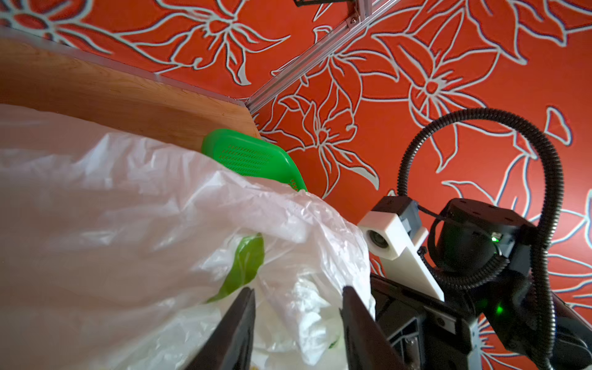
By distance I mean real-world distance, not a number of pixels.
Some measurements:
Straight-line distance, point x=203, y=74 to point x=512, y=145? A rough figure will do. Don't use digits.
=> seventy-two centimetres
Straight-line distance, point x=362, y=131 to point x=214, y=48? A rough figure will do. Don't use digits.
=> forty centimetres
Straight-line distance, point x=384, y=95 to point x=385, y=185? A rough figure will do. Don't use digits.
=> twenty-three centimetres
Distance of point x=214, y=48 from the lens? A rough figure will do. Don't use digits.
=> forty-one centimetres
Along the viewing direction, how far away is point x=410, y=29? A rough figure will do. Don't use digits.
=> fifty-two centimetres
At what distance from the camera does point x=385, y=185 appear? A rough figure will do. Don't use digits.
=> fifty-eight centimetres
